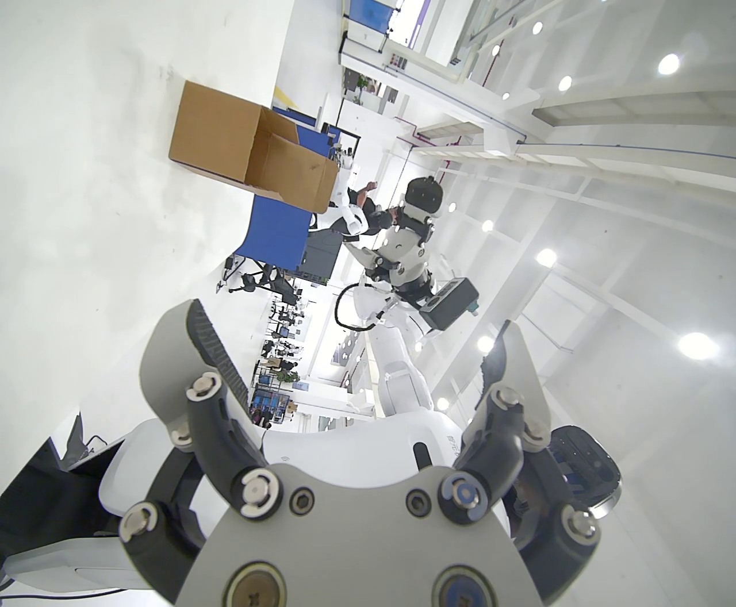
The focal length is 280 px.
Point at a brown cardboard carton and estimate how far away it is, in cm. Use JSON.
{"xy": [231, 139], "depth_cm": 28.6}
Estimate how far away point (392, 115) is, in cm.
641.6
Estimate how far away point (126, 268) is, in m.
0.262
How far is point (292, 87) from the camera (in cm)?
326.3
